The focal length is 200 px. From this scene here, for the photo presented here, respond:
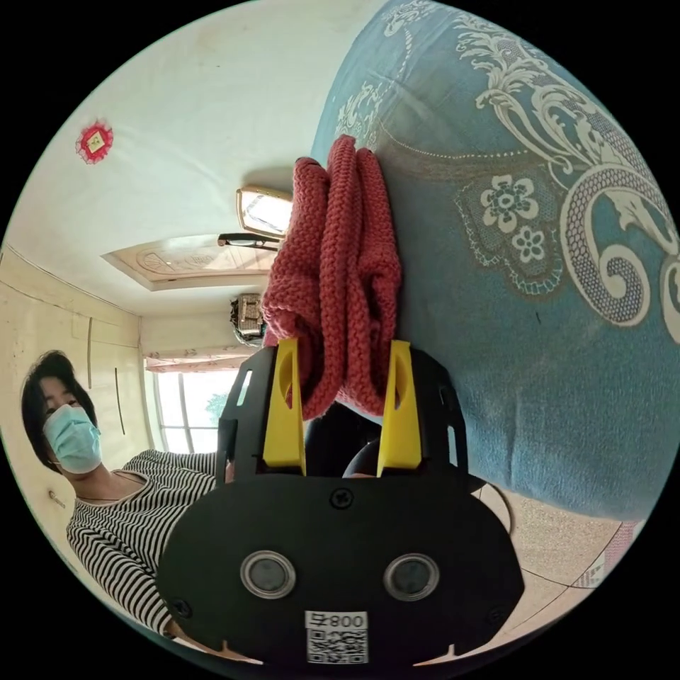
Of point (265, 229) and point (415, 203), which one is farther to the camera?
point (265, 229)

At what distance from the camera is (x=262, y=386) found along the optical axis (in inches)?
3.27

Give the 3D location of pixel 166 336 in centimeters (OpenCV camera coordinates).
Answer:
(-298.6, -16.9, 256.9)

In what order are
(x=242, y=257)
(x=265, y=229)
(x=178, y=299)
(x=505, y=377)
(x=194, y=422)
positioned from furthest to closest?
(x=194, y=422) > (x=178, y=299) > (x=242, y=257) > (x=265, y=229) > (x=505, y=377)

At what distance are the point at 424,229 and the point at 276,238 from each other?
1298 mm

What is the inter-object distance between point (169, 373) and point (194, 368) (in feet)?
2.379

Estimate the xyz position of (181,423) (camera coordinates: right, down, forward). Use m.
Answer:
(-2.979, 1.425, 2.791)

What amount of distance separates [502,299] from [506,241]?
0.107 ft

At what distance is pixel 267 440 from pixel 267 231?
1.376 metres

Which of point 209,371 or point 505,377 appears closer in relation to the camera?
point 505,377

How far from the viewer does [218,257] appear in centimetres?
156.0

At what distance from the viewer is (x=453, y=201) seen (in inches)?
4.10

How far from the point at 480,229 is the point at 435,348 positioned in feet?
0.282

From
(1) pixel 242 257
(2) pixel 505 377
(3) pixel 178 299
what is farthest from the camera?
(3) pixel 178 299

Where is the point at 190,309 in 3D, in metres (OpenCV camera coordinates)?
(-2.429, -0.591, 2.606)

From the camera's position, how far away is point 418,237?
0.146 meters

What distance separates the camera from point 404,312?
17.0cm

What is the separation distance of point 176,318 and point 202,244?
7.131ft

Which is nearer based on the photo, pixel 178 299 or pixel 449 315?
pixel 449 315

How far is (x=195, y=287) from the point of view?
6.279 ft

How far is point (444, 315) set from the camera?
12.6 cm

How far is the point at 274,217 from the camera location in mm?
983

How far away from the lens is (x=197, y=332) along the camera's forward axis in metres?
2.778
